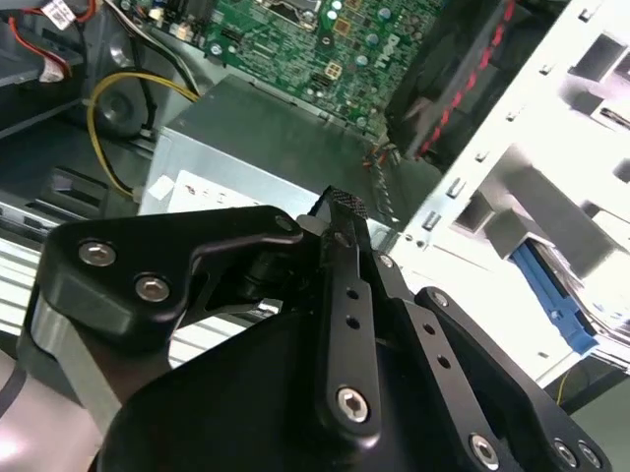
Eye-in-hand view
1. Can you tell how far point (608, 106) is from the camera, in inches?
12 inches
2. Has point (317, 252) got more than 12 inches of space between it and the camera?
No
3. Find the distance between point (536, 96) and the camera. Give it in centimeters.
17 centimeters
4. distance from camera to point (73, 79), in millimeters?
296 millimeters
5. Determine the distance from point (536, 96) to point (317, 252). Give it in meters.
0.13 meters
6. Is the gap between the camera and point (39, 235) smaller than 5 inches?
No
